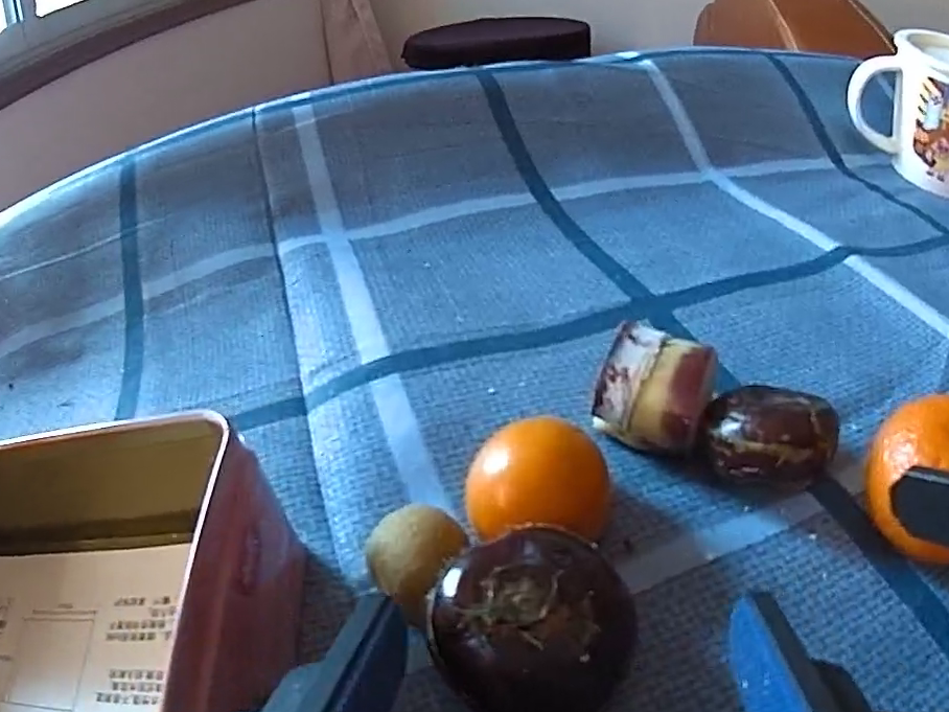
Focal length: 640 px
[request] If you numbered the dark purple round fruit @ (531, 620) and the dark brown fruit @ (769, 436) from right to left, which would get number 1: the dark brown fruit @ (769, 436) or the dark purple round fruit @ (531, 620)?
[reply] The dark brown fruit
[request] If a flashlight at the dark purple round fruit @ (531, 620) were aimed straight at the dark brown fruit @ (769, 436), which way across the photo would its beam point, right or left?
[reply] Right
